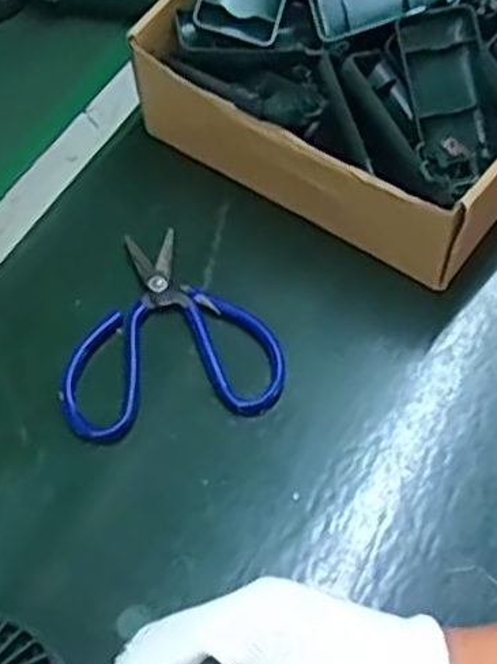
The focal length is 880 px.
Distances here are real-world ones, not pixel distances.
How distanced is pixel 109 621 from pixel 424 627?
146mm

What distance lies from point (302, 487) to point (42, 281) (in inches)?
7.35

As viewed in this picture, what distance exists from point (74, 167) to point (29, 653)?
297mm

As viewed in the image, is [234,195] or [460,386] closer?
[460,386]

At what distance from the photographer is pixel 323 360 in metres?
0.455

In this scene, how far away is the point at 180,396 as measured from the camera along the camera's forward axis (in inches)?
17.47

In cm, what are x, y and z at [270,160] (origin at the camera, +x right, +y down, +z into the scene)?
(1.1, -8.9, 46.2)

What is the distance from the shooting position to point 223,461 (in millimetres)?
425

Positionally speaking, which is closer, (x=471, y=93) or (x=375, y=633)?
(x=375, y=633)

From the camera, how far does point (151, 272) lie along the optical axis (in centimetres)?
48.0

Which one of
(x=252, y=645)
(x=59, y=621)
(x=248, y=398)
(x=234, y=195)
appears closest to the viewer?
(x=252, y=645)

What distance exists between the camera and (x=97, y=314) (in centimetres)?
47.2

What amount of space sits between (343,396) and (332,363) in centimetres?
2.0

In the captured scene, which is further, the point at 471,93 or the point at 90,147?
the point at 90,147

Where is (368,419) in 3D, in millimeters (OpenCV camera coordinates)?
(60, 44, 435)

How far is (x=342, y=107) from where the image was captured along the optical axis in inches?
17.92

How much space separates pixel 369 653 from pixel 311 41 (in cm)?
34.3

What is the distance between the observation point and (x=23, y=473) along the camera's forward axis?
0.426m

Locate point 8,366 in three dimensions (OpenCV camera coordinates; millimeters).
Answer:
(-126, 18, 461)

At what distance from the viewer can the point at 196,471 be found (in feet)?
1.389

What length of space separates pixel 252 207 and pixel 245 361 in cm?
10.2

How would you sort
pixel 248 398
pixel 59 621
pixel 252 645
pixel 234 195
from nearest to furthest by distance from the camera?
pixel 252 645, pixel 59 621, pixel 248 398, pixel 234 195

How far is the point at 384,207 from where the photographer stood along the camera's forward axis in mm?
436
